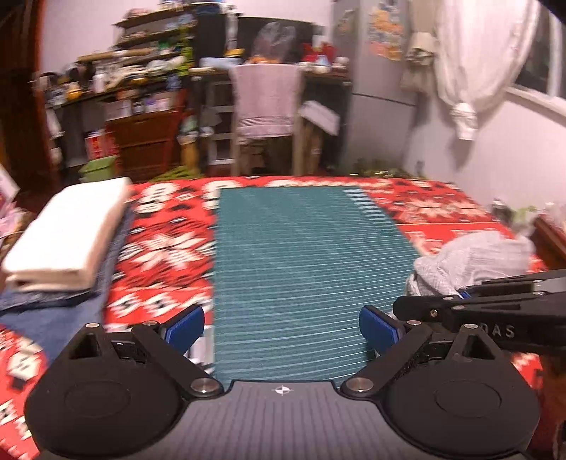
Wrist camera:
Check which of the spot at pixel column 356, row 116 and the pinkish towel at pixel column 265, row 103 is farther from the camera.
The spot at pixel column 356, row 116.
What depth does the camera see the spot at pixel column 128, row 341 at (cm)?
7.8 cm.
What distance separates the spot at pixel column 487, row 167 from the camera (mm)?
1108 mm.
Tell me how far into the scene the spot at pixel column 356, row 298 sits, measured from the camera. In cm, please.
28.9 cm.
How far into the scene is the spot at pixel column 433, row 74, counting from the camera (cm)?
121.2 cm.
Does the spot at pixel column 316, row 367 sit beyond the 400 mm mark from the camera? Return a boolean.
False
